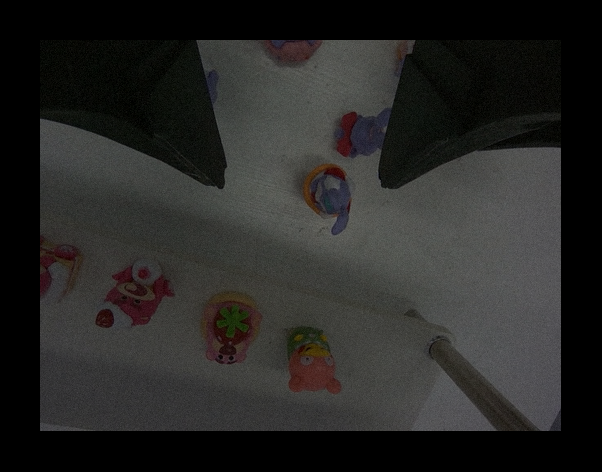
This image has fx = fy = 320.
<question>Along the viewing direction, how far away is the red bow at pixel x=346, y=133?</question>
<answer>31.6 cm.</answer>
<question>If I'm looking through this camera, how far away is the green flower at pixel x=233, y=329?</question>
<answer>24.4 cm.</answer>
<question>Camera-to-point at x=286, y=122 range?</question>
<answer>32.4 cm.</answer>
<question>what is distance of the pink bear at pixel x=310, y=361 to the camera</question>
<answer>26.3 cm.</answer>
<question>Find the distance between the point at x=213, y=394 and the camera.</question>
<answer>32.0 cm.</answer>
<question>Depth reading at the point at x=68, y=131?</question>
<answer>29.3 cm.</answer>
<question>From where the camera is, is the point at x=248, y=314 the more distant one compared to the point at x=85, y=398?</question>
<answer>No.</answer>
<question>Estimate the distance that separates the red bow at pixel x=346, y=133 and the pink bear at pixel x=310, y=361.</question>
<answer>21.4 cm.</answer>
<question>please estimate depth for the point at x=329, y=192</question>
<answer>27.3 cm.</answer>
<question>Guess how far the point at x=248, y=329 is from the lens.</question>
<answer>25.7 cm.</answer>
